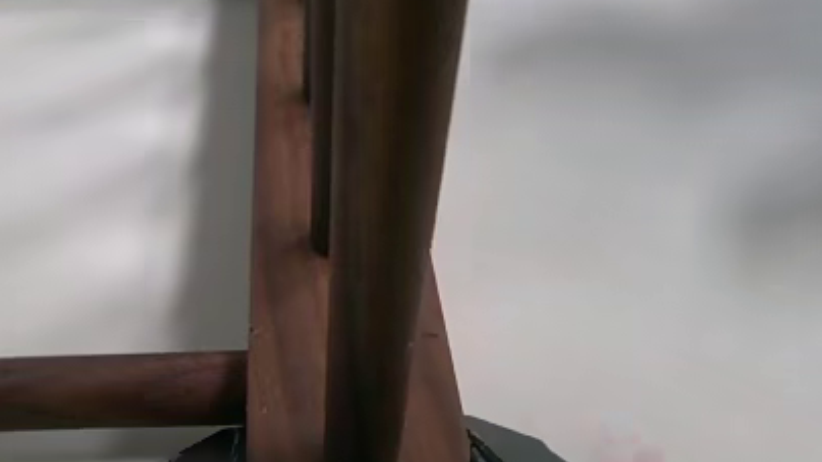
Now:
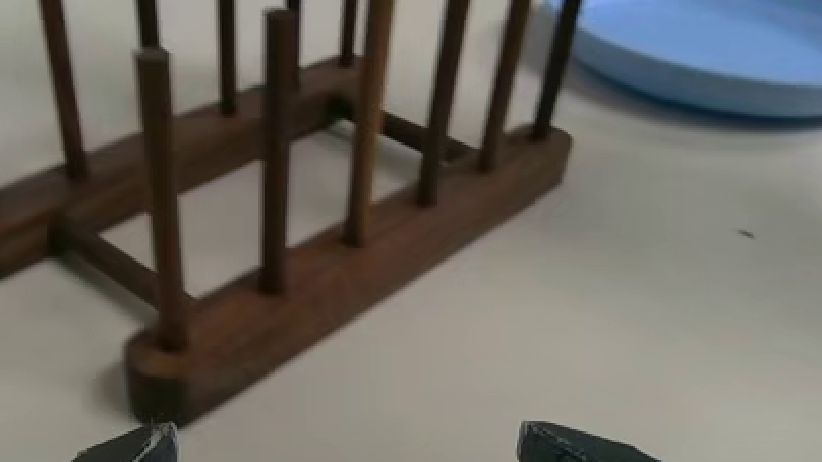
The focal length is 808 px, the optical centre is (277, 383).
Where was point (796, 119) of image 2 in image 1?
out of view
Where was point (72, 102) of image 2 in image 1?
out of view
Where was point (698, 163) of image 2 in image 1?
out of view
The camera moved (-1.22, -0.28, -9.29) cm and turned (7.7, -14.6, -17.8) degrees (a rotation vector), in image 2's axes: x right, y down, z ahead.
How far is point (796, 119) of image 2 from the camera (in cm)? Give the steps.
Same point in image 1: out of view, so can't triangulate
Estimated depth ≈ 36.2 cm
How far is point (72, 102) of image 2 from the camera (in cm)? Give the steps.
Same point in image 1: out of view, so can't triangulate
Estimated depth ≈ 26.6 cm
